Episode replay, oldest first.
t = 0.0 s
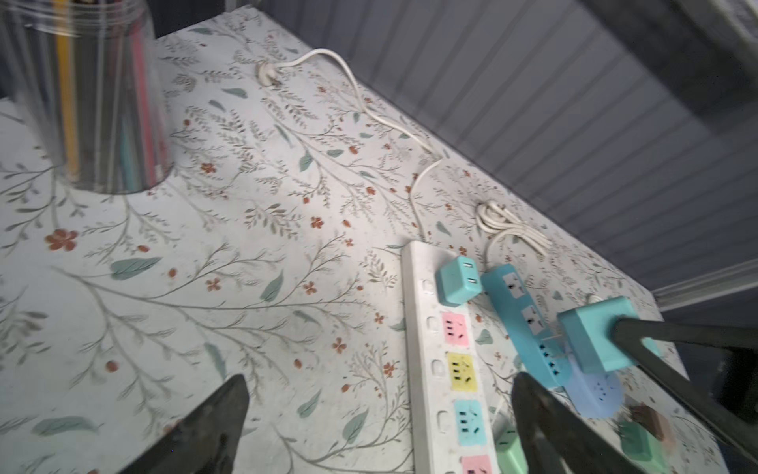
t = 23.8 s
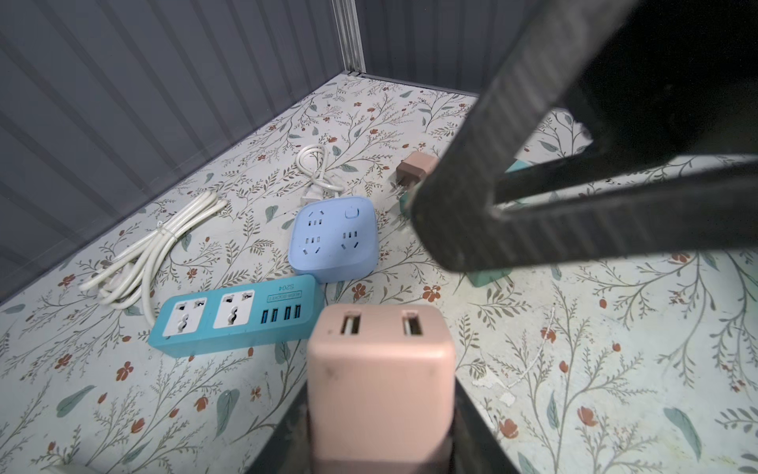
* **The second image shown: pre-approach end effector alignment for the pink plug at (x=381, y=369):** 0.1 cm right / 2.9 cm up.
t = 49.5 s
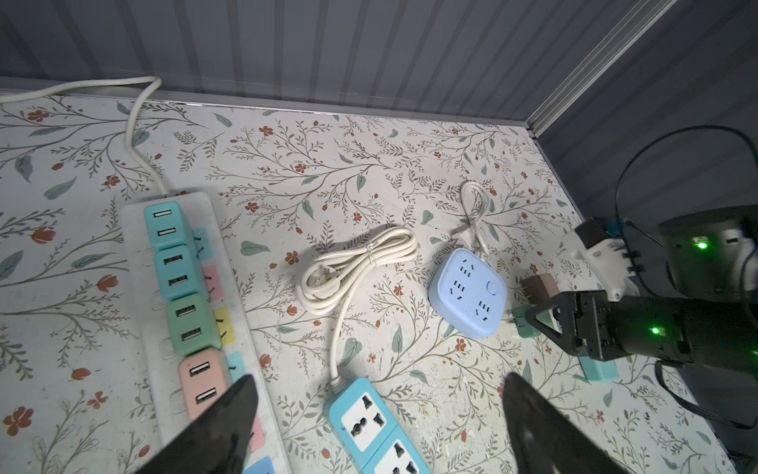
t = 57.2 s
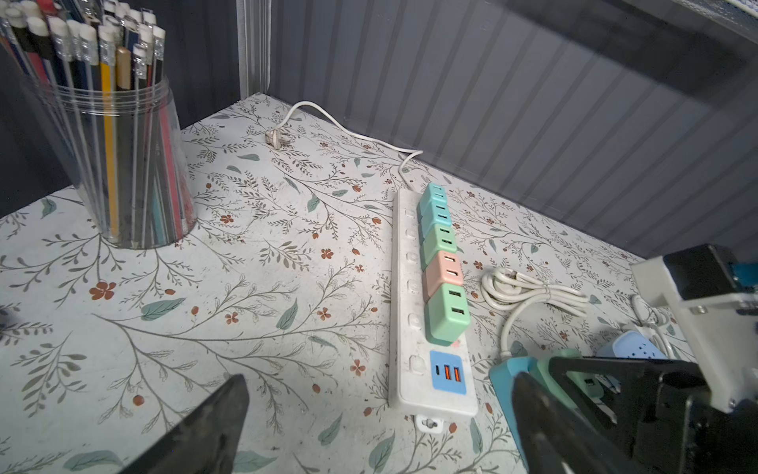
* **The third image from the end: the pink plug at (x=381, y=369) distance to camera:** 6.8 cm.
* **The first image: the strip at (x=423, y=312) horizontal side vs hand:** Right.
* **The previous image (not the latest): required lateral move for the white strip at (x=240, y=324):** Left.
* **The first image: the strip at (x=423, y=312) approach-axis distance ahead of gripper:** 16.5 cm.
